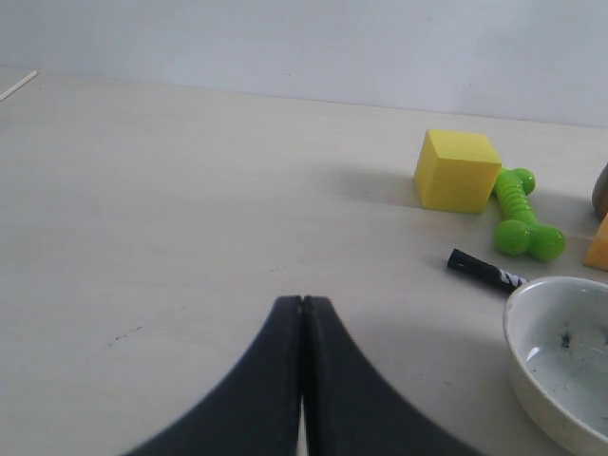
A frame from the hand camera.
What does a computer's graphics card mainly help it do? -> Render images and video
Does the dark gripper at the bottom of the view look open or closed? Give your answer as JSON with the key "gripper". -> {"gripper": "closed"}
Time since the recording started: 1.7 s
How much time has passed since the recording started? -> 1.7 seconds have passed since the recording started.
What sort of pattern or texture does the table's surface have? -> The table has a pale, faintly streaked wood-grain look.
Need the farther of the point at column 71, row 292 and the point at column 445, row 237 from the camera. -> the point at column 445, row 237
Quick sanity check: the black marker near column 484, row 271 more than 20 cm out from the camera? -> yes
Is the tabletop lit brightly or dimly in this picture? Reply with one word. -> Brightly
